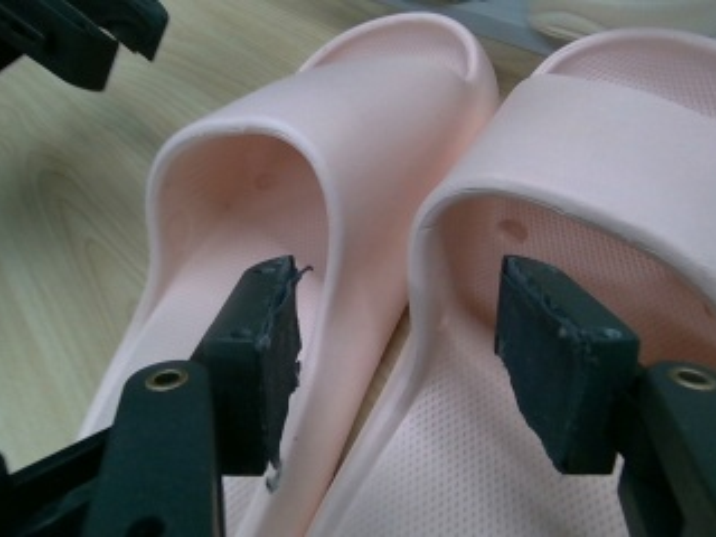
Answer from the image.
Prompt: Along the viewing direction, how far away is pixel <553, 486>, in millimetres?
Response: 138 mm

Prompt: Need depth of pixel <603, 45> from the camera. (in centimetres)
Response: 17.6 cm

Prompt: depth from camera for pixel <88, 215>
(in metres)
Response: 0.272 m

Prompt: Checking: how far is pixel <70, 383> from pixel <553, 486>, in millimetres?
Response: 198 mm

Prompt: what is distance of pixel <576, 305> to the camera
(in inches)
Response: 3.1 in

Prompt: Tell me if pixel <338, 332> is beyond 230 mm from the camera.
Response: no

